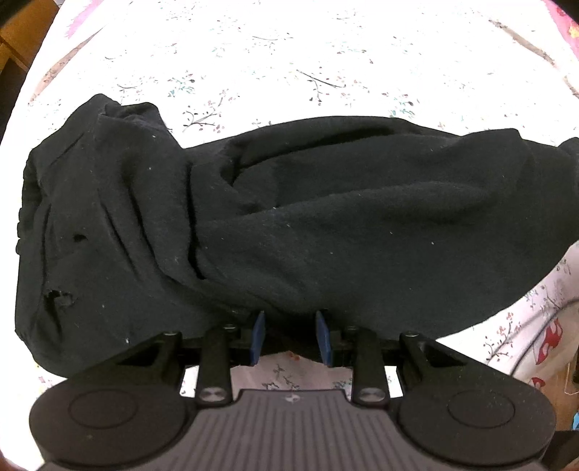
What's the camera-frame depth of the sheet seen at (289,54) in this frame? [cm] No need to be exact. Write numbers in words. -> Nineteen centimetres
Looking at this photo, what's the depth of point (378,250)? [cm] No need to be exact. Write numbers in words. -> Fifteen centimetres
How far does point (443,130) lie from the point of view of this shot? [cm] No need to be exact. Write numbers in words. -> Nineteen centimetres
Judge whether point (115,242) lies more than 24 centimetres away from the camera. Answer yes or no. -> No
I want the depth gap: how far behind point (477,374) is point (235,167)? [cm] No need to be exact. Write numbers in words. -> Ten centimetres
